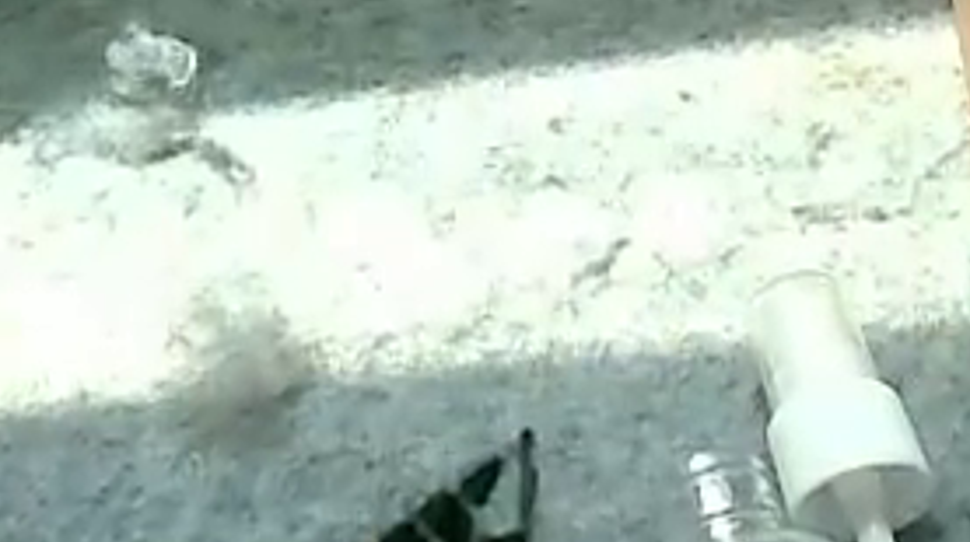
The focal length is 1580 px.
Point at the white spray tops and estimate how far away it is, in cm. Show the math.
Pixel: (845, 417)
Endpoints: (773, 454), (905, 410)
Apparent span = sqrt((905 - 773)^2 + (454 - 410)^2) = 139 px
Real span: about 2.1 cm
Depth = focal length * real span / apparent span = 1580 * 2.1 / 139 = 23.9 cm
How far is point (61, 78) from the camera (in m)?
0.33
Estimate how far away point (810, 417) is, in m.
0.24
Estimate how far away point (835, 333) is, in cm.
25.1
